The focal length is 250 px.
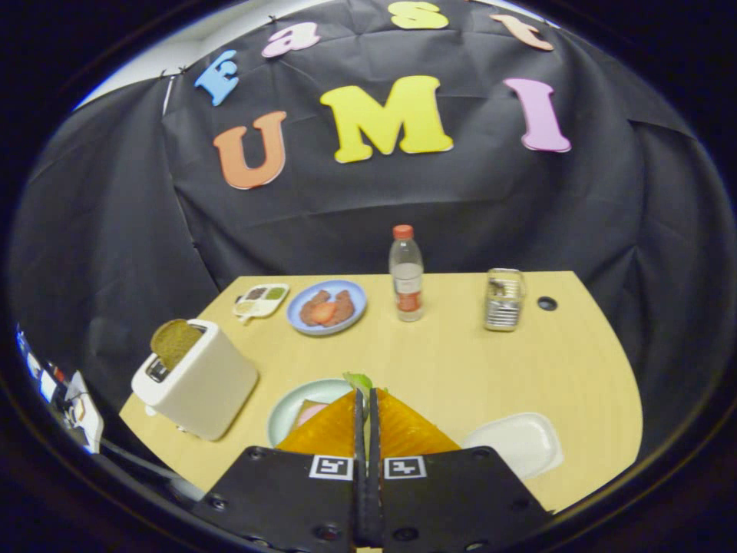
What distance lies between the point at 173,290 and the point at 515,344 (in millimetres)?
1181

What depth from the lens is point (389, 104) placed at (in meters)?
0.538

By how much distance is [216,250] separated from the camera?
35.73 inches

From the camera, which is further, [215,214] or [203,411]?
[215,214]

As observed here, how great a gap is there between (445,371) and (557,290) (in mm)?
388

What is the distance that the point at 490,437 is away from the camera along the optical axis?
9.30 inches

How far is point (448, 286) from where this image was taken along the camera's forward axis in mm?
604

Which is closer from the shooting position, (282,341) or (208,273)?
(282,341)

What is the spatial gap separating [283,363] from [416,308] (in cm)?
30.7

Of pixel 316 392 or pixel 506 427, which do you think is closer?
pixel 506 427

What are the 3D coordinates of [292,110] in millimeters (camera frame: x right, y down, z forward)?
(-248, -617, 595)

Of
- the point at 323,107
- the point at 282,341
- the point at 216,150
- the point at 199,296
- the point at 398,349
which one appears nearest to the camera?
the point at 398,349

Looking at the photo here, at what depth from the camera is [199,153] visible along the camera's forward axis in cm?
68.2

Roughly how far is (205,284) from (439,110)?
1.183 meters

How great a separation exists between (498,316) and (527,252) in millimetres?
408

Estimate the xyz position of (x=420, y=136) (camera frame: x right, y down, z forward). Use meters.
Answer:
(0.144, -0.457, 0.582)

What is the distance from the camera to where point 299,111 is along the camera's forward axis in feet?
1.953

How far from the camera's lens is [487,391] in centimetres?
32.8

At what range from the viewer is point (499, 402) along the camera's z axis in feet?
0.987

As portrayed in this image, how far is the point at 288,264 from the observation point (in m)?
0.898

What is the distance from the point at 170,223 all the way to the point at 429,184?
100.7 centimetres

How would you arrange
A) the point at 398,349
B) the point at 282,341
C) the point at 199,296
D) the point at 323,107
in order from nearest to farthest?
1. the point at 398,349
2. the point at 282,341
3. the point at 323,107
4. the point at 199,296

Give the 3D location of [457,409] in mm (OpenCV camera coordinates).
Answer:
(137, 235, 310)
